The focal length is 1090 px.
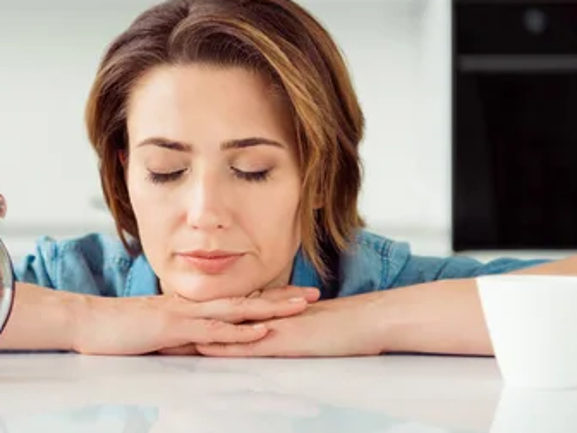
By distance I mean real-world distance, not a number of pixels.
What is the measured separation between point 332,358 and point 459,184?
2.20m

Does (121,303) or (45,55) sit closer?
(121,303)

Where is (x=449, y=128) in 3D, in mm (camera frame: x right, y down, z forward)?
(478, -265, 3297)

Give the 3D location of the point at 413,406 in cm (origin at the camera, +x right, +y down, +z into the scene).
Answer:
(9, 14, 84)

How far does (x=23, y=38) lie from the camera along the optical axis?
379 cm

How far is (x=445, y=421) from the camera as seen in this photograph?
775 millimetres

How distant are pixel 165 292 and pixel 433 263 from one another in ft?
1.51

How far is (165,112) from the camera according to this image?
132cm

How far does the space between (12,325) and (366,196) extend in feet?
8.88

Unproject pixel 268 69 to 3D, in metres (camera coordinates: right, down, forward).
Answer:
(-0.02, -0.18, 1.35)

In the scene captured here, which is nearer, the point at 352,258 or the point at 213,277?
the point at 213,277

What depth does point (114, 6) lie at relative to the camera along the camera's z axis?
148 inches

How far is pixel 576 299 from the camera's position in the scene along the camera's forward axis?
0.94m

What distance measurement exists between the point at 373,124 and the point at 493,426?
3107mm

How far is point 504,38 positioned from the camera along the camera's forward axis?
3294mm

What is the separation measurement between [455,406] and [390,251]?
2.51 ft

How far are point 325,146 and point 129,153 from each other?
0.26 meters

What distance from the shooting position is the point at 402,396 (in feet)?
2.95

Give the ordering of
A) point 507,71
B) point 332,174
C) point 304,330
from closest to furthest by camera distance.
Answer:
1. point 304,330
2. point 332,174
3. point 507,71

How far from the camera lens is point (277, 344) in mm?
1173

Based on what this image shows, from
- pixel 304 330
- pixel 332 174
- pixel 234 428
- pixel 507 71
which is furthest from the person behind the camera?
pixel 507 71

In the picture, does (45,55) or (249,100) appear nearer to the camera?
(249,100)

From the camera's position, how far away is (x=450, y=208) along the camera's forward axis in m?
3.31
